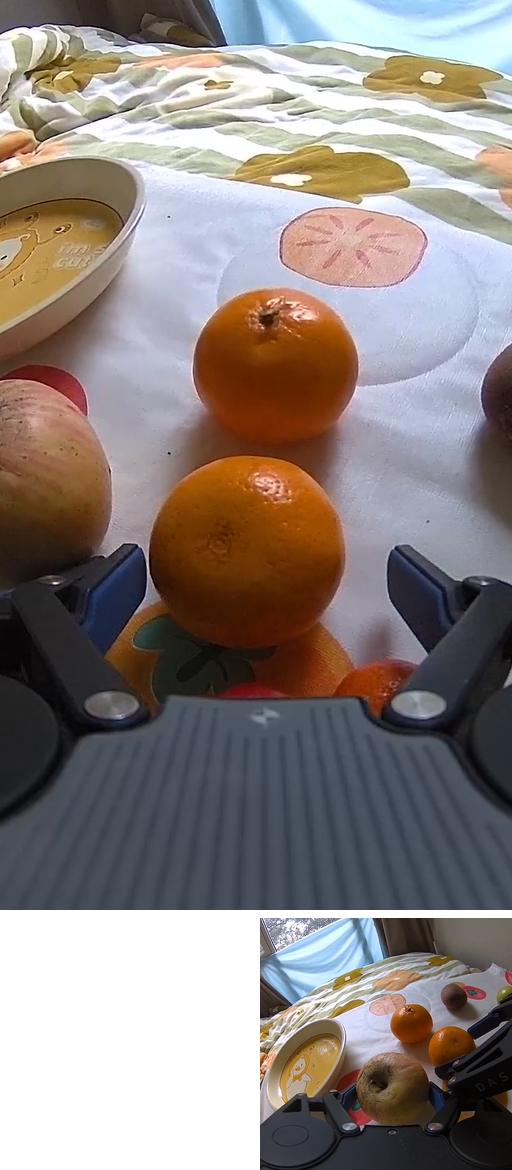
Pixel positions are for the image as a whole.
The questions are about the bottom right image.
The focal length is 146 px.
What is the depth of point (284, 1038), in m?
0.762
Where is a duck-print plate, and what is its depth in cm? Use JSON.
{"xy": [306, 1057], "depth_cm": 26.0}
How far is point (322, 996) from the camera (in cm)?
96.0
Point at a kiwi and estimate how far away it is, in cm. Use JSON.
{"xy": [454, 996], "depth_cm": 23.2}
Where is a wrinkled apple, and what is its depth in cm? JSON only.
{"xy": [392, 1088], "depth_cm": 11.6}
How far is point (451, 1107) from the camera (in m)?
0.078
